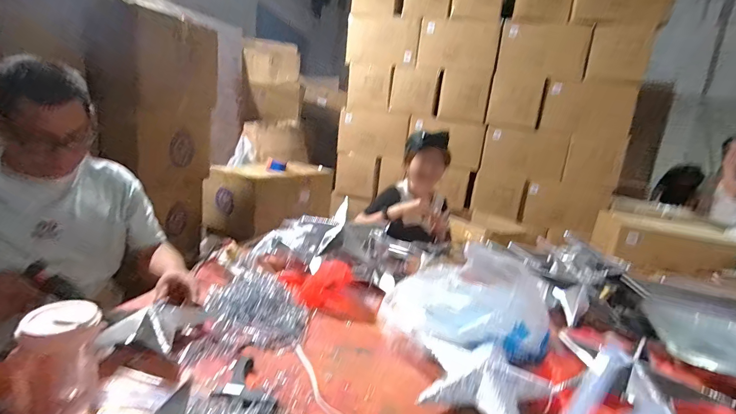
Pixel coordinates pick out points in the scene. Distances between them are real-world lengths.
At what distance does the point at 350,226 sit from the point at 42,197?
80.0 centimetres

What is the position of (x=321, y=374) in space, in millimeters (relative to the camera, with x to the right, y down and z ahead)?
(-87, 313, 682)

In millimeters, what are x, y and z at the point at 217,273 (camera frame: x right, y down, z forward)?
(-444, 197, 1077)

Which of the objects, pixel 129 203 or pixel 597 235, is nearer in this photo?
pixel 129 203

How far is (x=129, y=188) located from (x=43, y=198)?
0.671 ft

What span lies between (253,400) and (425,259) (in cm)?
76.6

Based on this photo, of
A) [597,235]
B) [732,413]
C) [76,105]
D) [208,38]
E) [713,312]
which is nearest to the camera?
[732,413]

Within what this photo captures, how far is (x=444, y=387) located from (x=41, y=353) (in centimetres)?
58.7

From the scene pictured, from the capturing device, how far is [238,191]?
2577 mm

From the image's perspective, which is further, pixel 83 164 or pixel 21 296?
pixel 83 164

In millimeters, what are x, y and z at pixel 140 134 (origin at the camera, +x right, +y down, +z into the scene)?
(-1142, -362, 1830)

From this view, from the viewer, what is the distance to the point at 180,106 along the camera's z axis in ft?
6.359

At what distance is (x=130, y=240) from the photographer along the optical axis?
3.561 feet

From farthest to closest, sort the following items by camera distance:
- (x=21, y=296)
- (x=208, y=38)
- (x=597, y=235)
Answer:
(x=597, y=235) → (x=208, y=38) → (x=21, y=296)

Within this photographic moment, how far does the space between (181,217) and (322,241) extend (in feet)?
4.649

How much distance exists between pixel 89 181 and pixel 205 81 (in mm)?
1197

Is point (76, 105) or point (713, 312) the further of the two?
point (713, 312)

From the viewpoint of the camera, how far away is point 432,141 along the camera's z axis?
139.1 centimetres

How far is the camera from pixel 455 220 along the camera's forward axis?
266.5 centimetres

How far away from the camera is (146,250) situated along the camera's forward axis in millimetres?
1122

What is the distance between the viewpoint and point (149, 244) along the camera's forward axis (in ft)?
3.678

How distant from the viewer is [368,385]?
66.4cm

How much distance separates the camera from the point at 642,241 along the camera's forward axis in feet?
6.689
